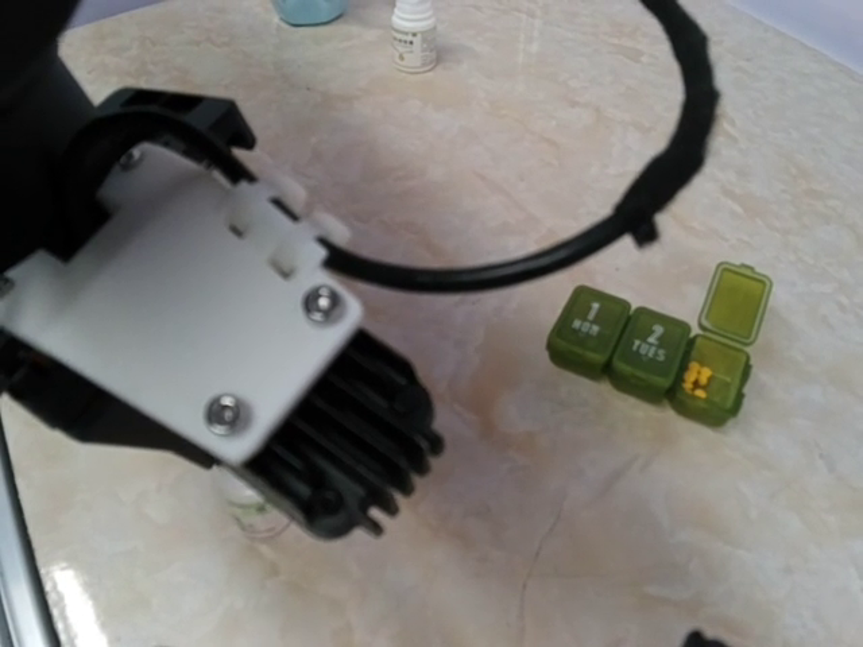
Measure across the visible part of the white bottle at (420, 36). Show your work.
True span ≈ 3.2 cm
Edge pixels: (393, 36), (436, 36)
Span in pixels = 436 − 393 = 43 px
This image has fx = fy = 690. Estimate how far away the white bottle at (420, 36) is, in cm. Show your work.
Depth = focal length × true span / span in pixels = 690 × 3.2 / 43 = 51.3 cm
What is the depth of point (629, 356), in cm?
29.1
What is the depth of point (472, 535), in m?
0.262
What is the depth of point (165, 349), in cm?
11.3
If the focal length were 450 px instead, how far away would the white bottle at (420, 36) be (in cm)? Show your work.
Depth = focal length × true span / span in pixels = 450 × 3.2 / 43 = 33.5 cm
